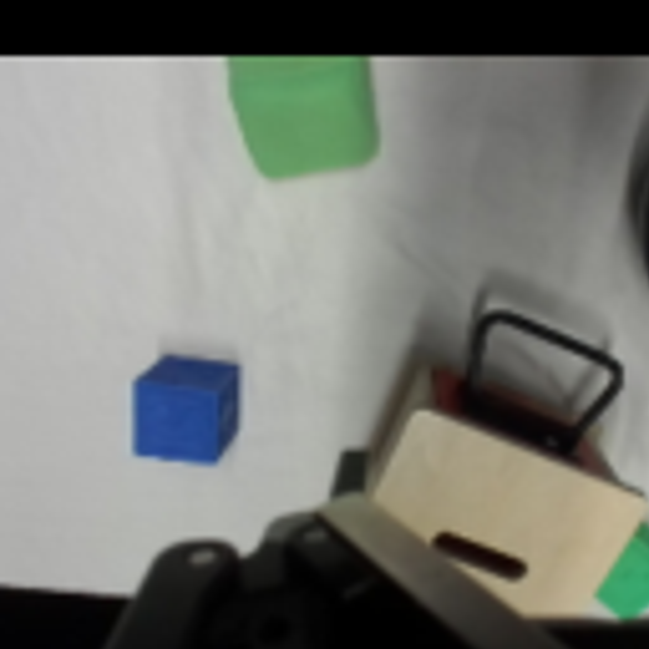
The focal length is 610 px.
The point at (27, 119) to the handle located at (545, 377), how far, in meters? 0.39
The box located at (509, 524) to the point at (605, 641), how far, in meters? 0.30
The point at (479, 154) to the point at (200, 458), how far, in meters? 0.28
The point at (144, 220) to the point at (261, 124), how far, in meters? 0.12
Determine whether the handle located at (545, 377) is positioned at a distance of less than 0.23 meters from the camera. no
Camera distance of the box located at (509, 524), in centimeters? 36
